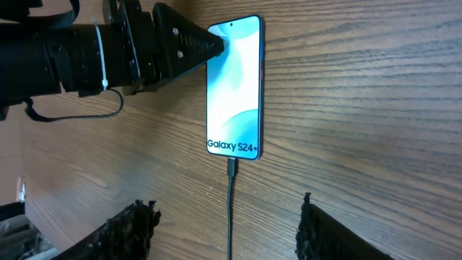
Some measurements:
Input: What's your best estimate of how long the phone is?
Output: around 15.6 cm
